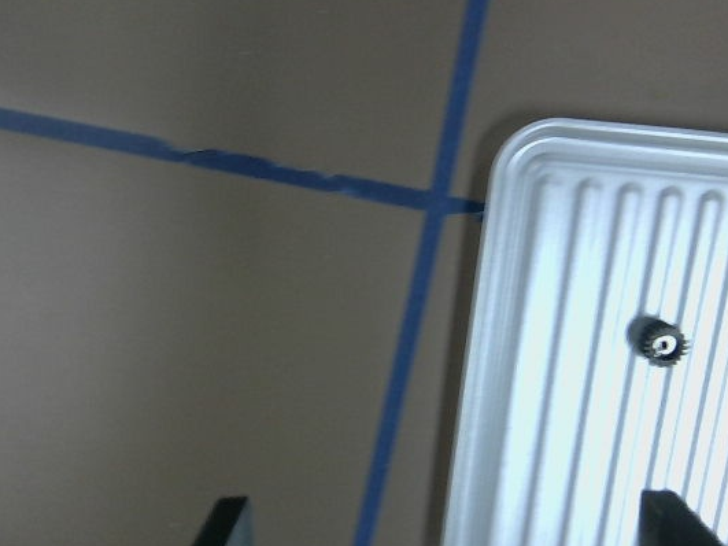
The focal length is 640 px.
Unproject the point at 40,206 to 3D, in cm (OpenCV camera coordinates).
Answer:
(-15.7, -3.2, 31.8)

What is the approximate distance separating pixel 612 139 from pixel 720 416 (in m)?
0.153

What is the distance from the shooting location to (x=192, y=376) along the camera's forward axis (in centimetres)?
32.8

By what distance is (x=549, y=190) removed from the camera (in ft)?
0.995

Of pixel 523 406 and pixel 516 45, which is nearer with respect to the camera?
pixel 516 45

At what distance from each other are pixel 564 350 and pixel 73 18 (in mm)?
283

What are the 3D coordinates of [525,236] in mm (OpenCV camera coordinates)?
(79, -18, 308)

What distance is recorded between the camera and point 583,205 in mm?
304

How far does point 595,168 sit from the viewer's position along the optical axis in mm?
301

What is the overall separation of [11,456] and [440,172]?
26.5 cm

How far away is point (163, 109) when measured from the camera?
30.7cm

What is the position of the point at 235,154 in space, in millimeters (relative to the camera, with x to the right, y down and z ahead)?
(-62, -57, 309)

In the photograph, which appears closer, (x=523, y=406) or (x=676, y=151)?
(x=676, y=151)

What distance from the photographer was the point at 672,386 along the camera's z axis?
0.316 m

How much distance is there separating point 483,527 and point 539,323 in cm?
11.4

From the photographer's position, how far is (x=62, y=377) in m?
0.332

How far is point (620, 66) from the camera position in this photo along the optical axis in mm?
294

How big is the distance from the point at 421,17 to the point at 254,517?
0.872 feet

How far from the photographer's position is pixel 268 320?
0.322 metres

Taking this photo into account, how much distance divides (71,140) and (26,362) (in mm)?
115
